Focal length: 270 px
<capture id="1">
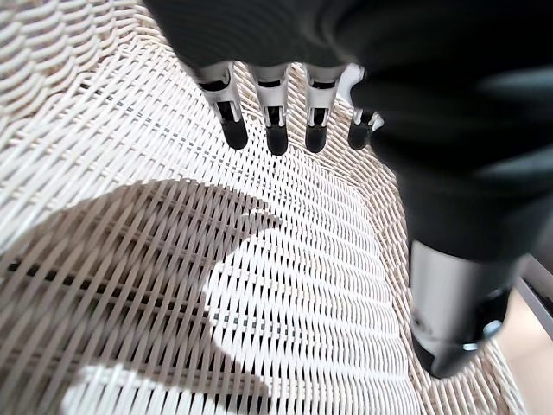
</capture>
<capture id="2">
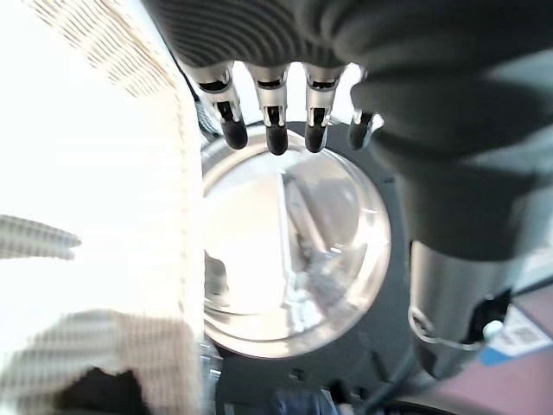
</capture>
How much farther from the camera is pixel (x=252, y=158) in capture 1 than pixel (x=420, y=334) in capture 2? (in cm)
15.5 cm
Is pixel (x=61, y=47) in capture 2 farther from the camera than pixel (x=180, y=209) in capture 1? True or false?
true
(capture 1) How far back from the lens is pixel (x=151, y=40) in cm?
around 22.4 cm
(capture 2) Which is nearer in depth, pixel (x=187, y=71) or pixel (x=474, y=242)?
pixel (x=474, y=242)
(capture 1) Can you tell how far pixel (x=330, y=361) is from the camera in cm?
around 19.1 cm
